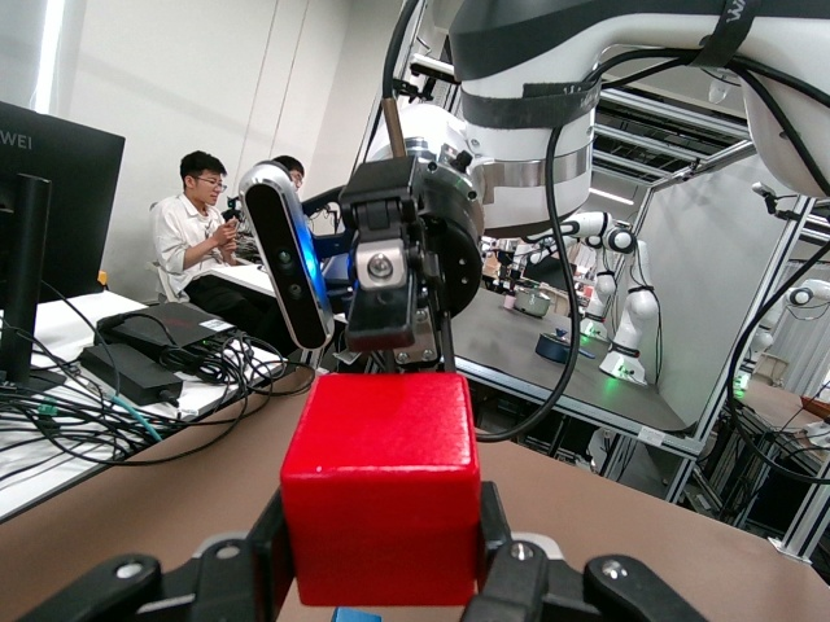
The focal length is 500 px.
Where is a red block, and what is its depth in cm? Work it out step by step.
Position in the image: (381, 480)
Endpoints: (282, 491), (479, 488)
Size in pixels = √((479 − 282)² + (491 − 488)²) = 197 px
True size ≈ 4.8 cm
Distance = focal length × true size ÷ size in pixels = 500 × 4.8 ÷ 197 = 12.2 cm
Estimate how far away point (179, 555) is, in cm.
57.1
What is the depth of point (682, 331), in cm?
221.5
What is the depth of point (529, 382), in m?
1.778
